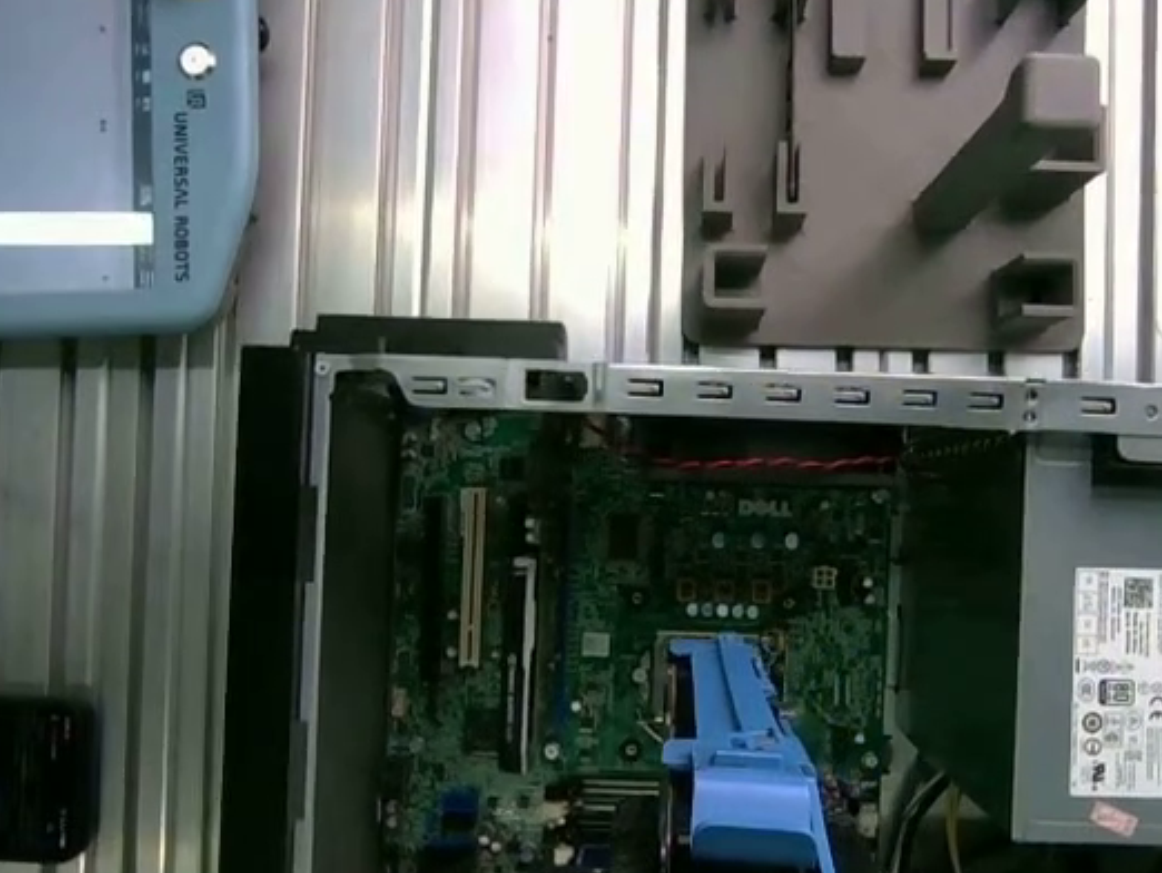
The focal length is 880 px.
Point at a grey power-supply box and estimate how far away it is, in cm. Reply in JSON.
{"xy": [1138, 658], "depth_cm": 29.8}
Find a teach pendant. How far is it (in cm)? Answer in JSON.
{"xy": [103, 125], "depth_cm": 41.6}
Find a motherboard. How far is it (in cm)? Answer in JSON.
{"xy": [682, 591], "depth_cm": 43.0}
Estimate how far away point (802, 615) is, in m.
0.437
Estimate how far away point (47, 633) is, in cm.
44.5
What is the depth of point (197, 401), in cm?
44.7
